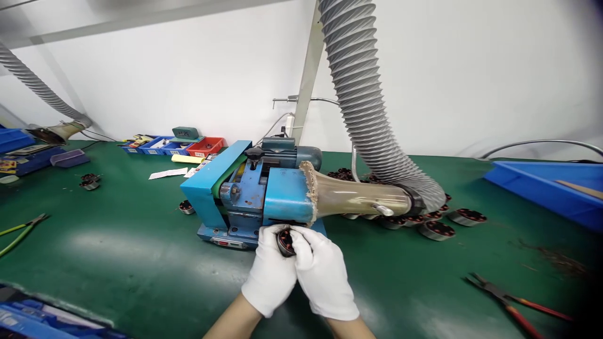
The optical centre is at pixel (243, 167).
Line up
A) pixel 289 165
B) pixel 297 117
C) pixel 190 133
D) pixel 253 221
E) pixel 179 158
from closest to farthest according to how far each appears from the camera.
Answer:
pixel 253 221 → pixel 289 165 → pixel 297 117 → pixel 179 158 → pixel 190 133

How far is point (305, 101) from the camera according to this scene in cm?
52.2

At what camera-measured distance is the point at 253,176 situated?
30.9cm

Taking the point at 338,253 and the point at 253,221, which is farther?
the point at 253,221

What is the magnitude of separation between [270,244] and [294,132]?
558mm

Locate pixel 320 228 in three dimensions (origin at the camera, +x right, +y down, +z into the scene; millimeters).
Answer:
(171, 180, 324)

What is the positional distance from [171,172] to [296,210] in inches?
22.64

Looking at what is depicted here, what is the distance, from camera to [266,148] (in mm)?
439

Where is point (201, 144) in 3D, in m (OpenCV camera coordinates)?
(-0.251, -0.177, 0.869)

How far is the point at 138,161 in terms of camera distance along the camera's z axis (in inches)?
33.39

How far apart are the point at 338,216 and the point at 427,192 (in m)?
0.202

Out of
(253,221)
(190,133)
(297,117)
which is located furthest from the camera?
(190,133)

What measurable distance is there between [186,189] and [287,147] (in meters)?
0.320

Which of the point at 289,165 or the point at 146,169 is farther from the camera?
the point at 146,169

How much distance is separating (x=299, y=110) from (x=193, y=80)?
1.744 feet

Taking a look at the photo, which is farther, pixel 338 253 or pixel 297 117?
pixel 297 117

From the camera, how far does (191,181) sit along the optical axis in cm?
23.6

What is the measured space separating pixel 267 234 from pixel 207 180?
0.484 ft

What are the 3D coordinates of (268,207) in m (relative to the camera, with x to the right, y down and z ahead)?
(0.040, 0.085, 0.232)

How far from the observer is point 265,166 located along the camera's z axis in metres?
0.401

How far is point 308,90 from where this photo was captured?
0.494 m

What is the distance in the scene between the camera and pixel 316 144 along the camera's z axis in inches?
28.42

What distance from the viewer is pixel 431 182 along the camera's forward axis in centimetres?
27.0
